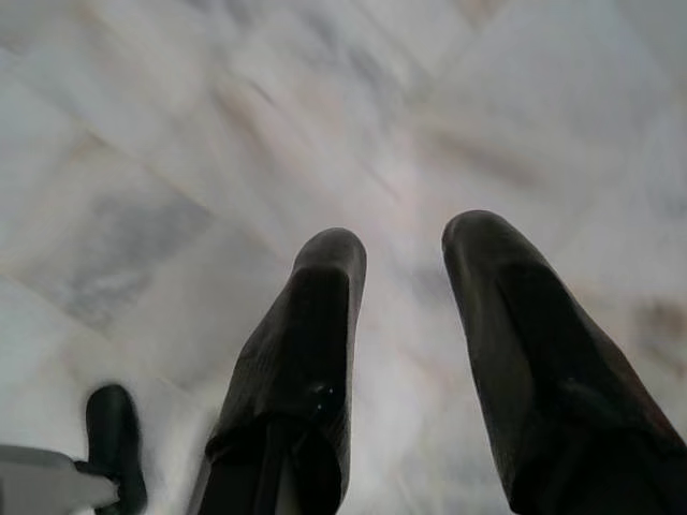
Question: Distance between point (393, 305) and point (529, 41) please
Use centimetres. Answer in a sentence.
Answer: A straight line from point (393, 305) to point (529, 41) would be 59.0 cm long.

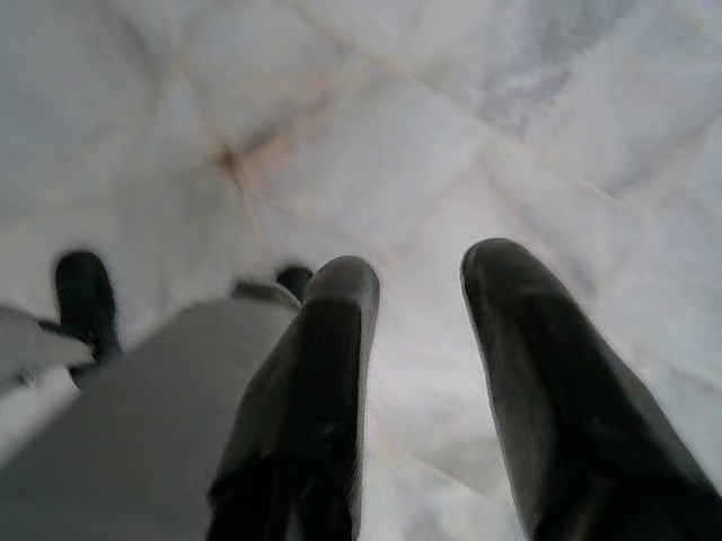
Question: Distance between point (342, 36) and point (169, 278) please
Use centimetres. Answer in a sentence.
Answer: A straight line from point (342, 36) to point (169, 278) would be 40.3 cm long.

